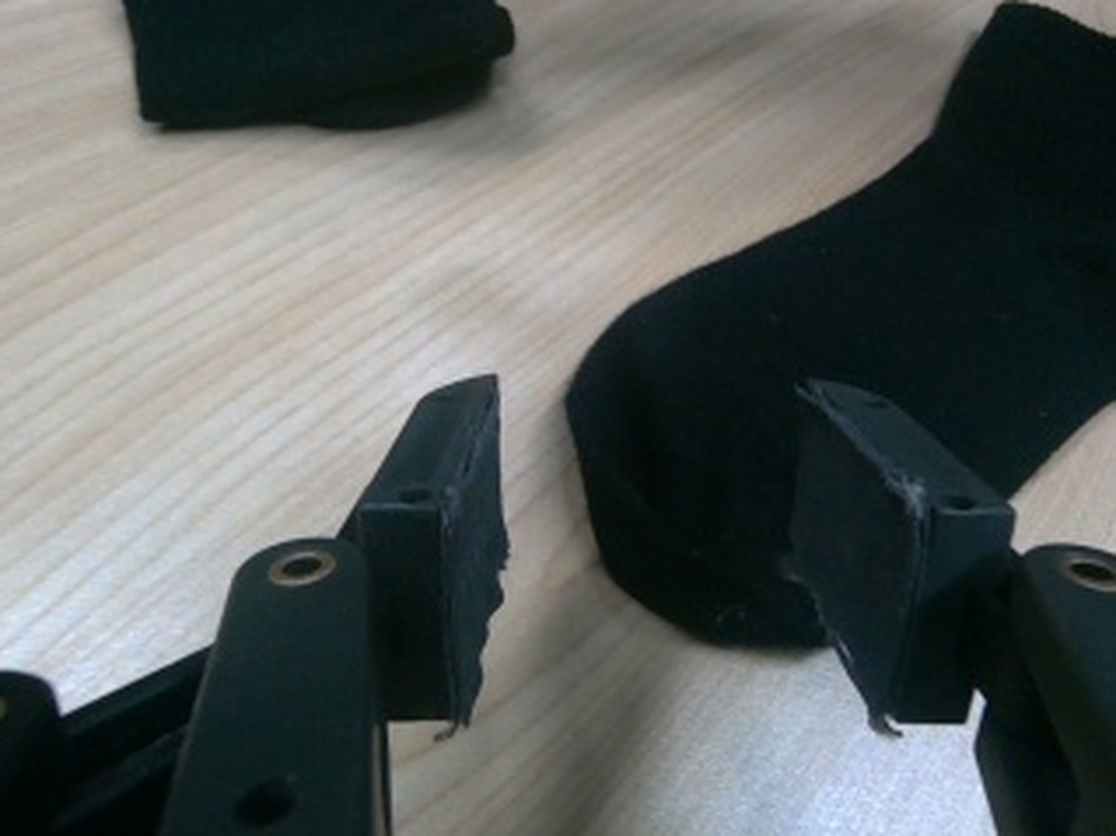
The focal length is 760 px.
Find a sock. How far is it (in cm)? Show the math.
Position in the image: (995, 288)
Edges: (816, 214), (1024, 478)
Size in pixels = √((1024 - 816)² + (478 - 214)²) = 336 px
Actual size ≈ 8.1 cm
Depth = focal length · actual size / size in pixels = 760 · 8.1 / 336 = 18.3 cm
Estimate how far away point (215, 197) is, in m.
0.17
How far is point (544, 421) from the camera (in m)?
0.15
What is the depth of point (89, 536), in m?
0.12
